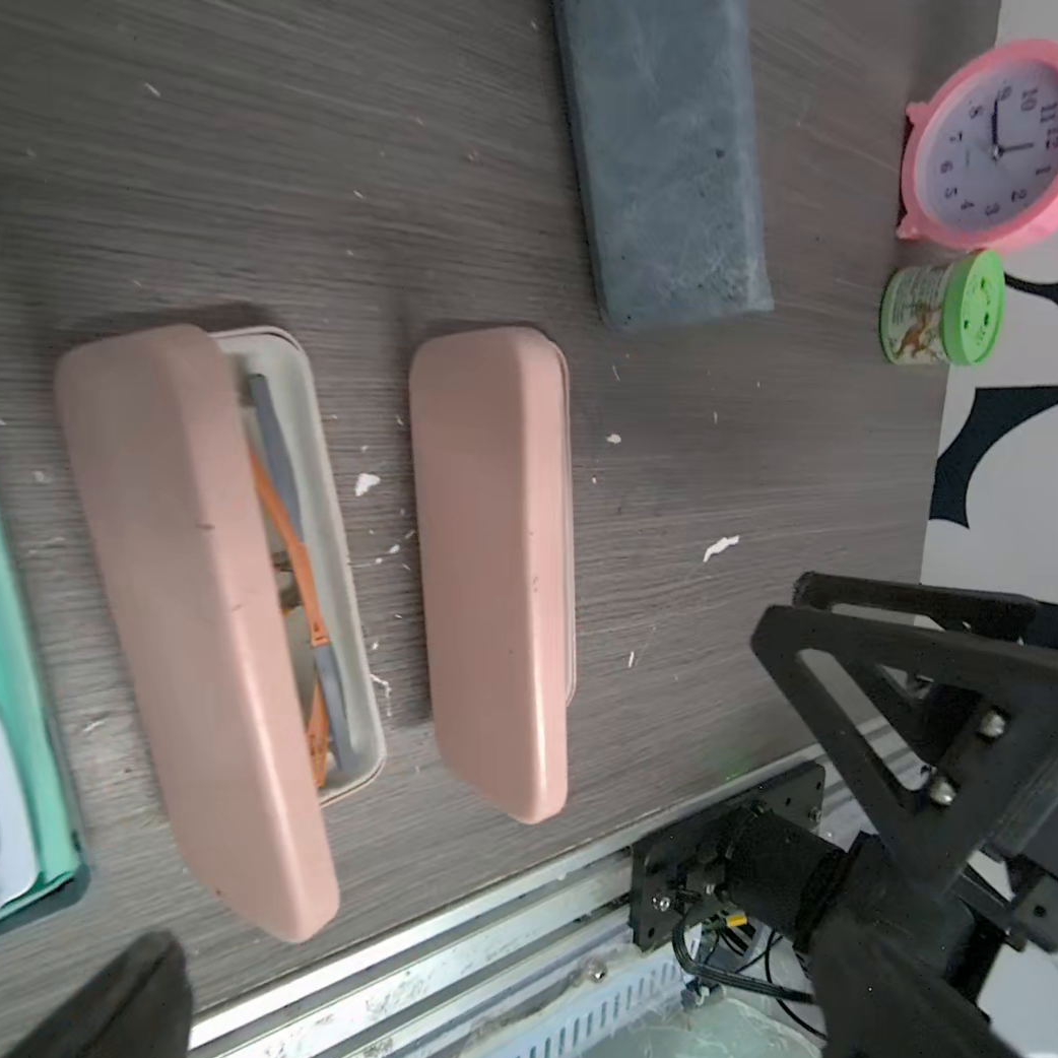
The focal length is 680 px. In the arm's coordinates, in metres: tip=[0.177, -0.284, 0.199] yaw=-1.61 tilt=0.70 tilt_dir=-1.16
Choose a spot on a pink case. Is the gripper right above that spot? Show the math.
Pink case: at (491, 378)
Going straight down, the gripper lands at: (243, 738)
Gap right in the picture ≈ 0.088 m
Gap up in the picture ≈ 0.090 m
Picture right, in the arm's axes = (cos(yaw), sin(yaw)) = (cos(-1.61), sin(-1.61)) = (-0.039, -0.999)
Picture up, in the arm's axes = (-sin(yaw), cos(yaw)) = (0.999, -0.039)
Move = gap right · picture right + gap up · picture up = 0.088 · (-0.039, -0.999) + 0.090 · (0.999, -0.039) = (0.086, -0.091) m
Target = tip + move = (0.177, -0.284) + (0.086, -0.091) = (0.263, -0.375) m
Length of the move = √(0.086² + (-0.091)²) = 0.125 m
Lined up (within 0.02 m)? 0.125 ≥ 0.02, so no
